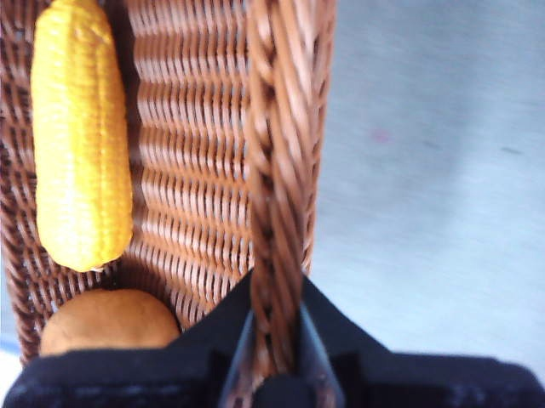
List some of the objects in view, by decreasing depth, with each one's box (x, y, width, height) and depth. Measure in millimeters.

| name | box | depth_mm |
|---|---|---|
| brown bread bun | [40, 289, 139, 67] | 199 |
| yellow corn cob | [31, 0, 101, 271] | 188 |

